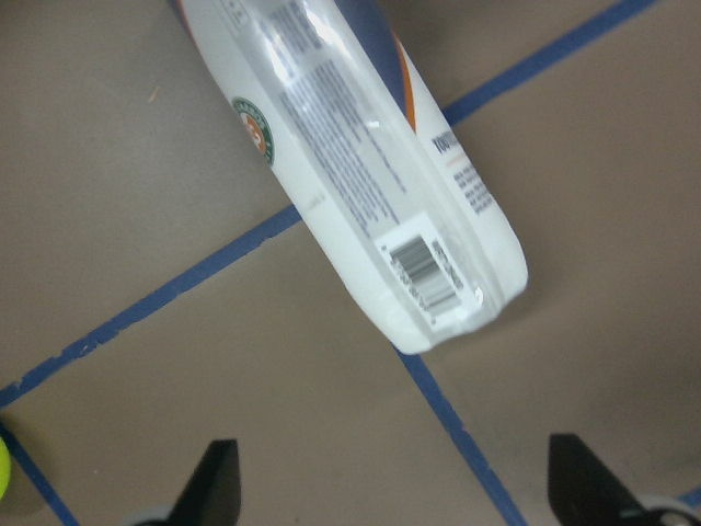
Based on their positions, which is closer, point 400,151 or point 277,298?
point 400,151

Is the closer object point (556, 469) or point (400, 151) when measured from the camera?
point (556, 469)

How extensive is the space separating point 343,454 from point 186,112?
202 mm

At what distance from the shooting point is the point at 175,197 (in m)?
0.269

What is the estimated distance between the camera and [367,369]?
27.4 centimetres

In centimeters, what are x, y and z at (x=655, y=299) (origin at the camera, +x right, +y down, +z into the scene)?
(15.1, 1.7, 25.2)

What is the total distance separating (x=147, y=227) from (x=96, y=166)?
0.137 ft

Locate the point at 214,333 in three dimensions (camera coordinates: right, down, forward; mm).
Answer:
(-76, 38, 279)

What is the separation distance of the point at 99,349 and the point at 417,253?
7.91 inches

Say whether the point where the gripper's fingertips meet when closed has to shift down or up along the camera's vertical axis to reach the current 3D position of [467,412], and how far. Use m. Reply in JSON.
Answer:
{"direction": "down", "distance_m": 0.021}

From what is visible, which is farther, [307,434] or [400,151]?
[307,434]

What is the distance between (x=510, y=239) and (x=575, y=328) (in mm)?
95

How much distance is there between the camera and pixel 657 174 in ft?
0.795

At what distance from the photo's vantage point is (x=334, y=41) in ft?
0.591

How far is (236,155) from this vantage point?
0.859 ft

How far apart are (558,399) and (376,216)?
151mm

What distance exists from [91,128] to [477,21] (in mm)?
203

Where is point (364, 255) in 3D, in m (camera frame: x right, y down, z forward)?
(0.005, -0.004, 0.203)

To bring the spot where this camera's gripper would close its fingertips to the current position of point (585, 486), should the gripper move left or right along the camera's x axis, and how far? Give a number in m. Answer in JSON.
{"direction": "right", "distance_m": 0.044}

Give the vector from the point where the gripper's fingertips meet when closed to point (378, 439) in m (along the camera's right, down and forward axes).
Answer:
(0.002, 0.039, 0.119)

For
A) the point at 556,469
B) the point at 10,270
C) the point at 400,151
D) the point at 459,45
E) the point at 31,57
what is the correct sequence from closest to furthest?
the point at 556,469
the point at 400,151
the point at 459,45
the point at 31,57
the point at 10,270

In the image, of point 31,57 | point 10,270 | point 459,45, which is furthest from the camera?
point 10,270

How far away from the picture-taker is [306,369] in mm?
277

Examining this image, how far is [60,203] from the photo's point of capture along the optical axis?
27.6 centimetres

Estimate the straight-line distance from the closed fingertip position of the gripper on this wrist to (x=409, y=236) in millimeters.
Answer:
75

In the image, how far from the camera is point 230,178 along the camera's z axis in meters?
0.264

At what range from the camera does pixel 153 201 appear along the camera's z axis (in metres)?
0.270
